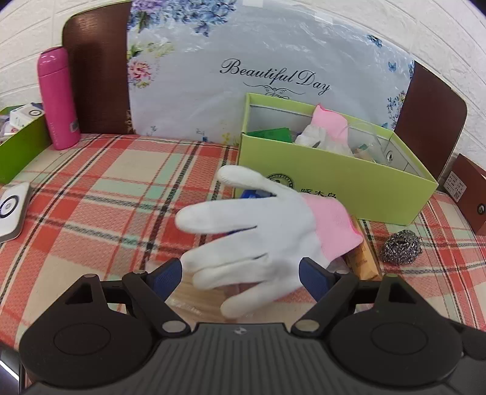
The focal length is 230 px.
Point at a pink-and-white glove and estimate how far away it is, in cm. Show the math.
Position in the image: (287, 227)
Opposite edges: (217, 174), (299, 287)
Size in the image = sqrt((299 - 217)^2 + (287 - 174)^2) = 140 px
Real size: about 11.3 cm
Distance from the camera = focal length * real size / size in the image = 230 * 11.3 / 140 = 18.6 cm
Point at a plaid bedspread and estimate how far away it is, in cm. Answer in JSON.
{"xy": [107, 198], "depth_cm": 24.4}
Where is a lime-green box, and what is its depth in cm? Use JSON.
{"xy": [377, 192], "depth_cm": 24.2}
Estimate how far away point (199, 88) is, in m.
0.322
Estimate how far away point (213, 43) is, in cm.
27.2
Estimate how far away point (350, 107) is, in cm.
32.5
